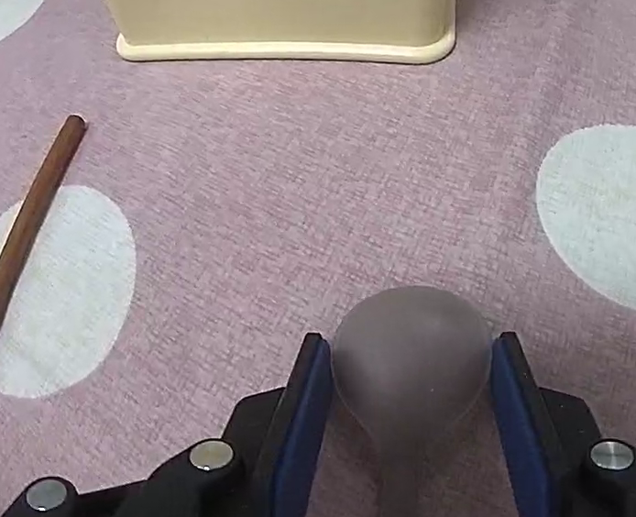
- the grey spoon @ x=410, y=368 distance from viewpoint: 4.9 in
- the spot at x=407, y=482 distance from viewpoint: 4.6 in
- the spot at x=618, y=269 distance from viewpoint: 5.3 in
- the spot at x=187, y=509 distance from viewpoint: 2.8 in
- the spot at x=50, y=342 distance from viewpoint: 5.7 in
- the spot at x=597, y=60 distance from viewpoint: 7.0 in
